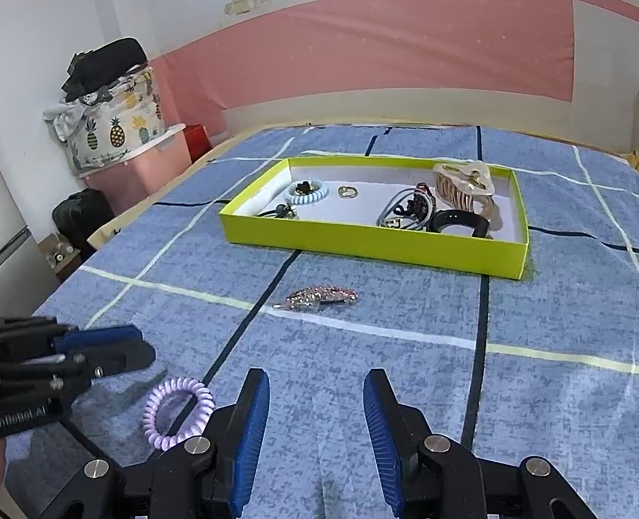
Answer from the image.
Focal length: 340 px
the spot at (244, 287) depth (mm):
280
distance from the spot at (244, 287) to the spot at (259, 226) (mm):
63
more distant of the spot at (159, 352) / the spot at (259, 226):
spot at (259, 226)
